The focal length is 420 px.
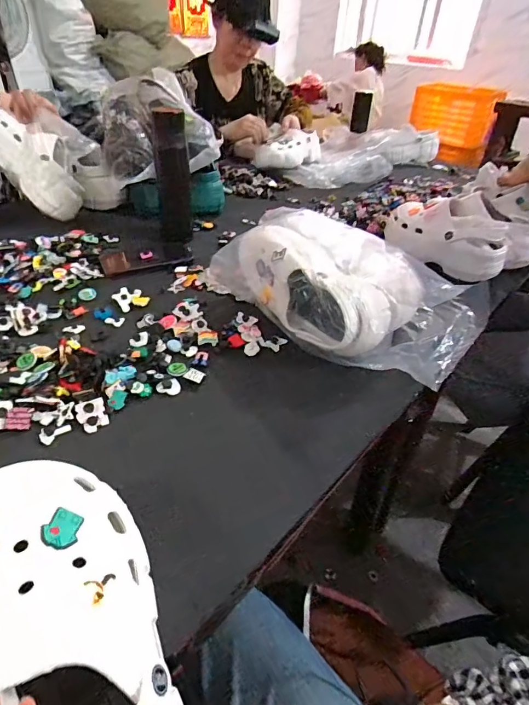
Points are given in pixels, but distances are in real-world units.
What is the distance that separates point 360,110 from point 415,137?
252 millimetres

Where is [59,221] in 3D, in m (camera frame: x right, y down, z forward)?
(-0.430, -0.274, 0.876)

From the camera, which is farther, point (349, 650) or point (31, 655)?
point (349, 650)

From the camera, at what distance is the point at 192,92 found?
128.4cm

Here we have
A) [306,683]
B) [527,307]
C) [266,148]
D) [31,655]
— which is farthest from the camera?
[266,148]

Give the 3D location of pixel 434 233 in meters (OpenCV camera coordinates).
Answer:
(0.315, -0.220, 0.774)

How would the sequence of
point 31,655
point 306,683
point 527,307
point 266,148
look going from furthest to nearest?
point 266,148 → point 527,307 → point 306,683 → point 31,655

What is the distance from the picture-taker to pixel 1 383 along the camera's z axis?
1.619ft

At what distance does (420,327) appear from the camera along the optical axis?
2.083 feet

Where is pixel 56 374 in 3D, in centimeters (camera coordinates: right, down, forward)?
(-25.0, 2.6, 50.0)

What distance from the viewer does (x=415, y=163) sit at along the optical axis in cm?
139.5

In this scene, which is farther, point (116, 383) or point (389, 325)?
point (389, 325)

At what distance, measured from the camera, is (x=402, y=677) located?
57.8cm

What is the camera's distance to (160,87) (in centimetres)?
88.8

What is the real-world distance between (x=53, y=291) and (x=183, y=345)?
0.846 ft

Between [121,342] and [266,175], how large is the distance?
2.617ft

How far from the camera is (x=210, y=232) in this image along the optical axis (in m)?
0.908

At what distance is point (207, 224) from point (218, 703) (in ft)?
2.647

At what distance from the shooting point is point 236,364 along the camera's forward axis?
562mm

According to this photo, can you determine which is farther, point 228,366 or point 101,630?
point 228,366

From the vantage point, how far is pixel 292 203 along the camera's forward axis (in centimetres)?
105.9

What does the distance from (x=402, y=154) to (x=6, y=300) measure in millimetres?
1250

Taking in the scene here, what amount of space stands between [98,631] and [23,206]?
92.4 cm
